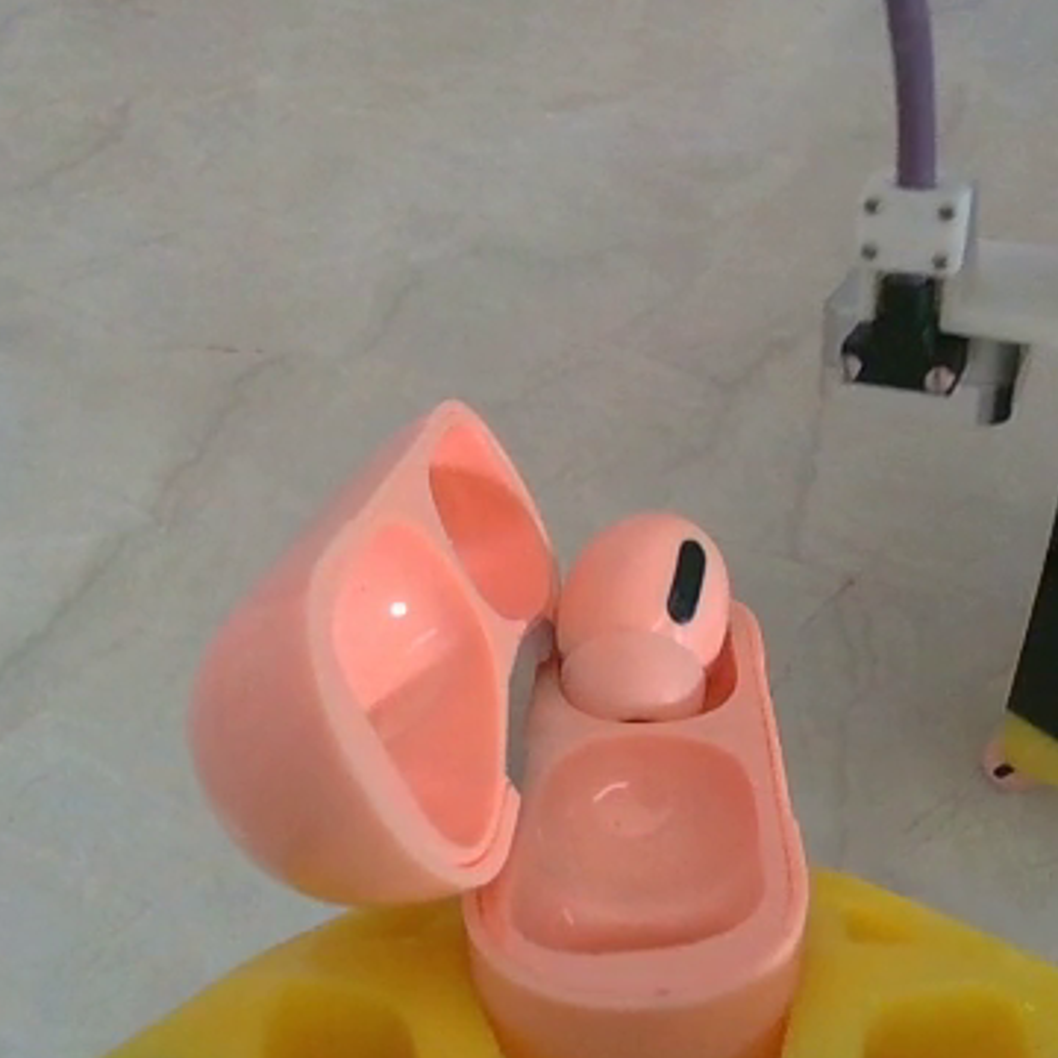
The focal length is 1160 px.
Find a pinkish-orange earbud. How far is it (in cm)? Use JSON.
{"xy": [642, 618], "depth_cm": 9.3}
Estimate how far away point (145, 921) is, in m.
0.241
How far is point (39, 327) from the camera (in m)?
0.346
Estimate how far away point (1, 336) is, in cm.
34.2
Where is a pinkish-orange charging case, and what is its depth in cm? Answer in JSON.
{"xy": [630, 883], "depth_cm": 7.3}
